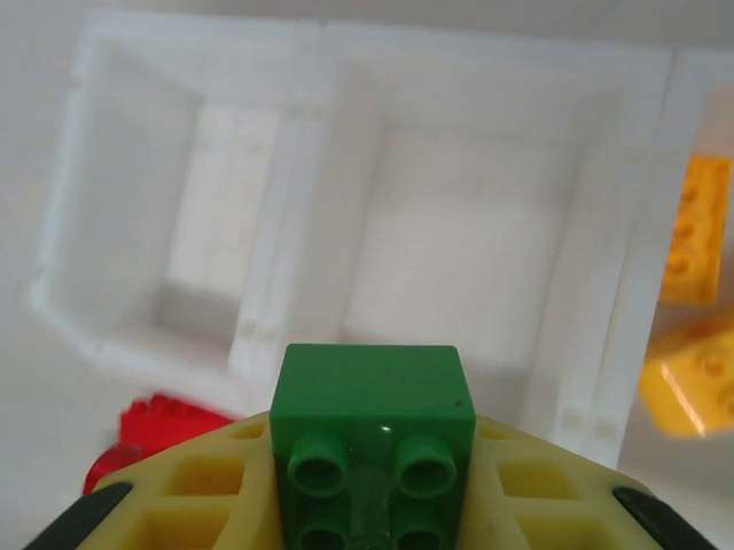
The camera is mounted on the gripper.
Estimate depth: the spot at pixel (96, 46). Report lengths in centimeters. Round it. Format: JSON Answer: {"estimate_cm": 21}
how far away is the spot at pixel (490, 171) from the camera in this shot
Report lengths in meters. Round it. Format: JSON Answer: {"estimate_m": 0.23}
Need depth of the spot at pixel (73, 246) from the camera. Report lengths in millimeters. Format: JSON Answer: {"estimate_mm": 222}
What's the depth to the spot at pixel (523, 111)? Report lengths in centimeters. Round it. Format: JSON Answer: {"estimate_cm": 19}
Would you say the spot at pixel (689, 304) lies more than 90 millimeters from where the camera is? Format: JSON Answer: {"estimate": true}
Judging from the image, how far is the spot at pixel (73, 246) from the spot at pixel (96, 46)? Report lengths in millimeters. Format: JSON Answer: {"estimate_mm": 96}
